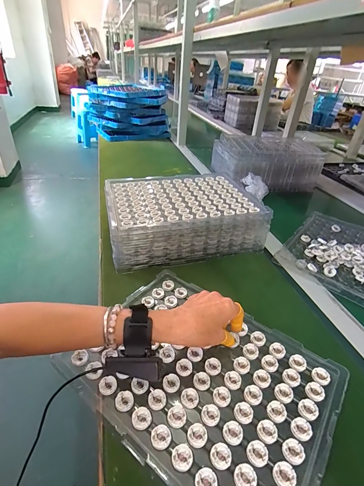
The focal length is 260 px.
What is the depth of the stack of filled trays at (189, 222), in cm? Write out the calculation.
Edges: (109, 231), (272, 212)
Physical span ~ 40.8 cm
Span in the image = sqrt((272 - 109)**2 + (231 - 212)**2) = 164 px
Depth = focal length * physical span / span in the image = 260 * 40.8 / 164 = 64.7 cm
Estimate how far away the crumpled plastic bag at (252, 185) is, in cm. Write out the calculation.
Edges: (241, 179), (262, 200)
Physical span ~ 10.1 cm
Span in the image = sqrt((262 - 241)**2 + (200 - 179)**2) = 30 px
Depth = focal length * physical span / span in the image = 260 * 10.1 / 30 = 87.5 cm
